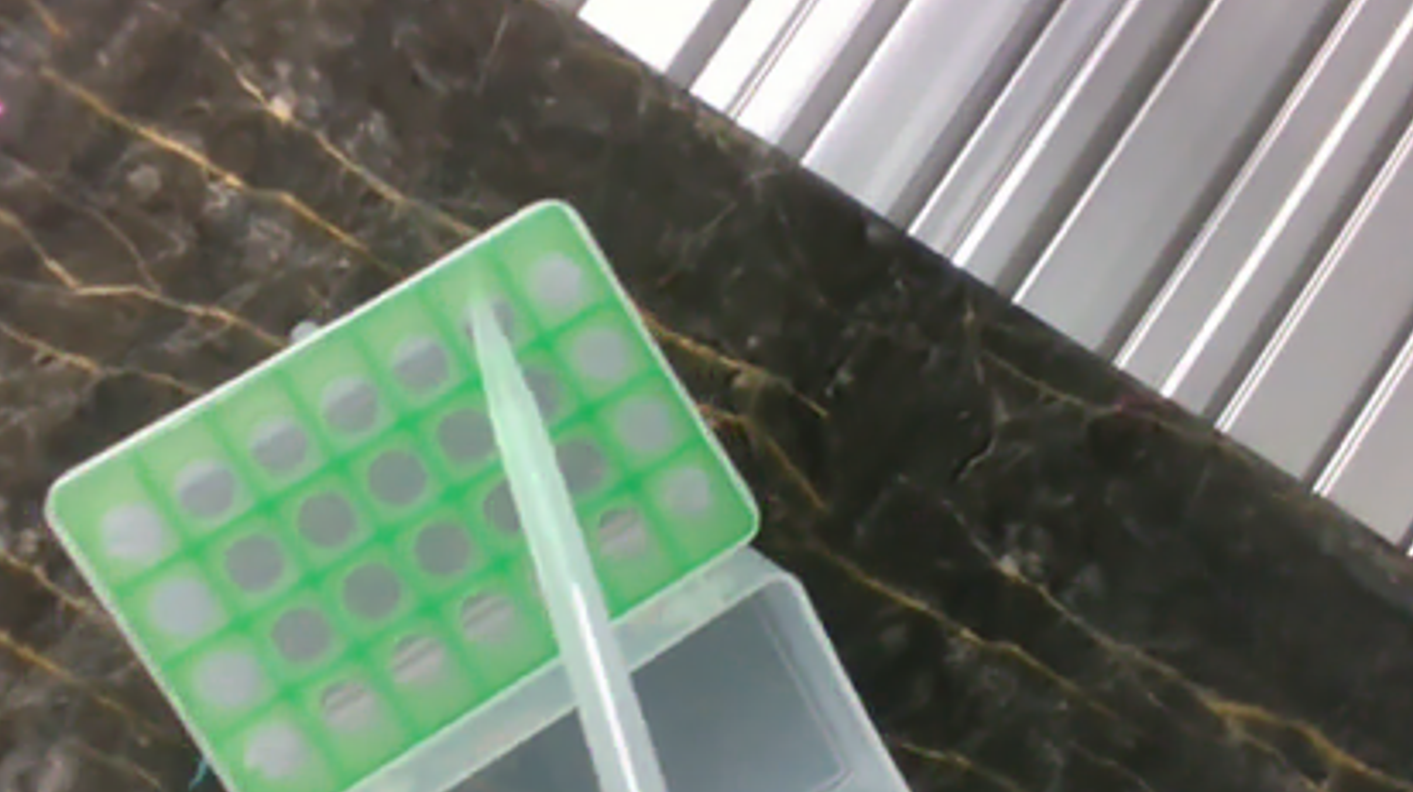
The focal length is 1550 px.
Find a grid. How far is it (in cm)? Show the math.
Pixel: (289, 533)
Opposite edges: (151, 670), (655, 350)
Size in pixels = sqrt((655 - 151)**2 + (670 - 350)**2) = 597 px
Physical size ~ 12.2 cm
Depth = focal length * physical size / size in pixels = 1550 * 12.2 / 597 = 31.7 cm
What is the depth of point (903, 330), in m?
0.48
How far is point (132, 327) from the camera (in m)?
0.44
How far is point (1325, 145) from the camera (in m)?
0.50
